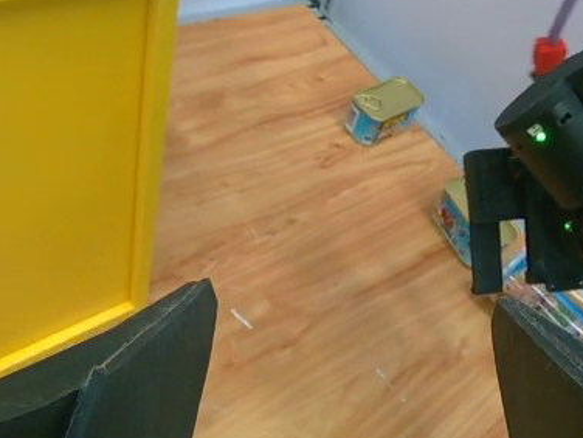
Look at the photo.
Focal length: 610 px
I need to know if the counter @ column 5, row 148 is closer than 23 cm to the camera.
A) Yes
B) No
B)

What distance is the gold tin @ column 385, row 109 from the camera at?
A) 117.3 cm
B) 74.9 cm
B)

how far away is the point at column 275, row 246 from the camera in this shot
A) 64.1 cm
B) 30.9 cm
A)

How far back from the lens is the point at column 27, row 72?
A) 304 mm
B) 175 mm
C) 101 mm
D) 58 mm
A)

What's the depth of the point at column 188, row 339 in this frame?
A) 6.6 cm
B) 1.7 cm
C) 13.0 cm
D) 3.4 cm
C)

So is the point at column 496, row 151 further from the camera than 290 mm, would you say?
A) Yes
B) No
A)

